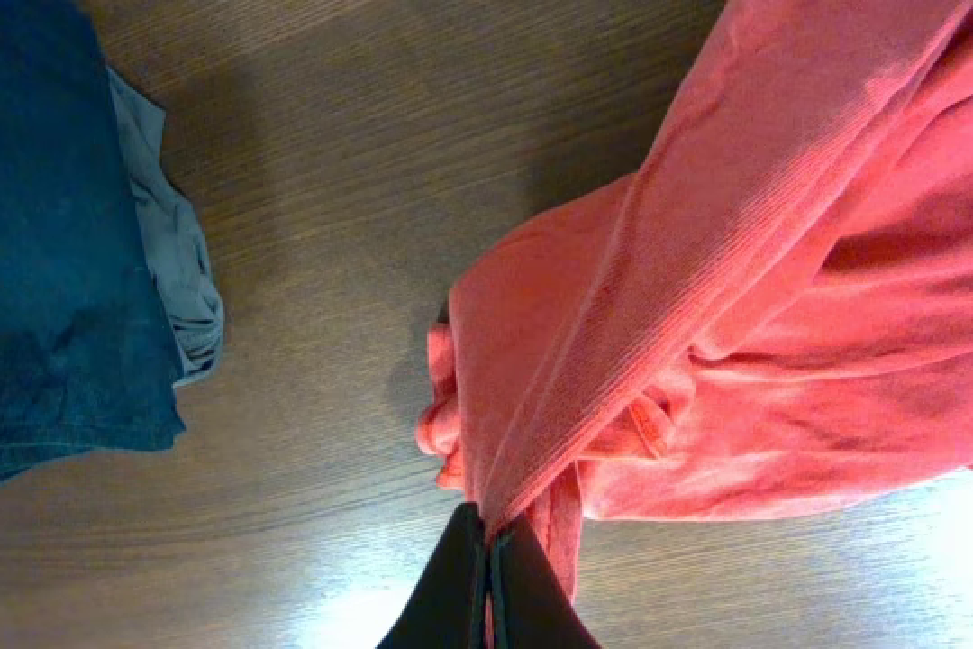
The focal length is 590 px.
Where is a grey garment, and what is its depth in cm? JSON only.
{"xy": [166, 219], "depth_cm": 31.3}
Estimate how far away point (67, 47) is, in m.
0.26
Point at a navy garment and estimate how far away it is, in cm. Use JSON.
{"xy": [47, 350], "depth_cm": 29.9}
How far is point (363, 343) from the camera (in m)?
0.34
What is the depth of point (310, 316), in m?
0.34
